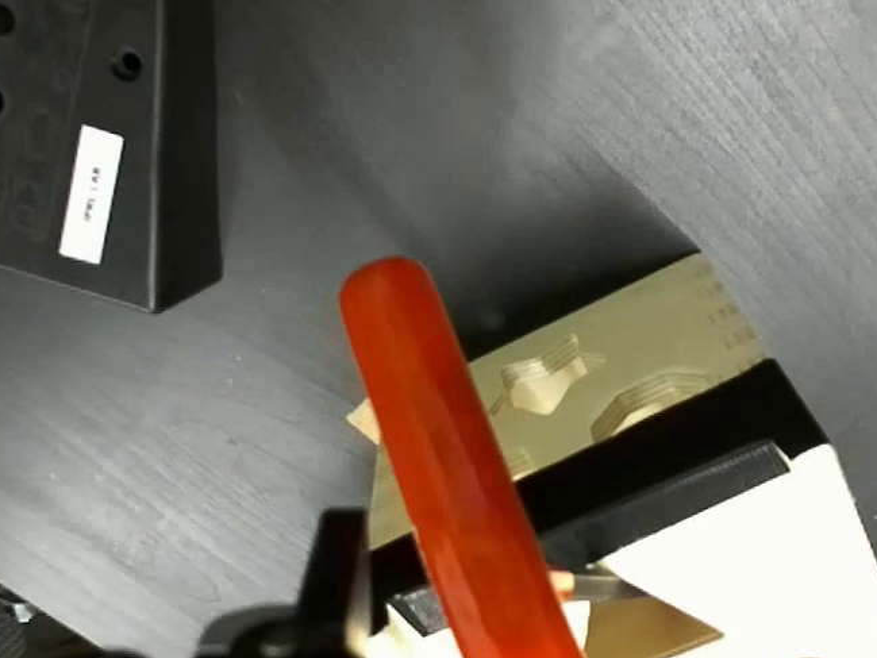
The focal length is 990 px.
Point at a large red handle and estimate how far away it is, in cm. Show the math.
Location: (483, 558)
Endpoints: (418, 545), (520, 504)
Size in pixels = √((520 − 418)² + (545 − 504)²) = 110 px
True size ≈ 1.9 cm
Depth = focal length × true size ÷ size in pixels = 990 × 1.9 ÷ 110 = 17.1 cm
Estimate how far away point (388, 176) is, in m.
0.365
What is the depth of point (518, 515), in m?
0.174
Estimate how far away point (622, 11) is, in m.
0.337
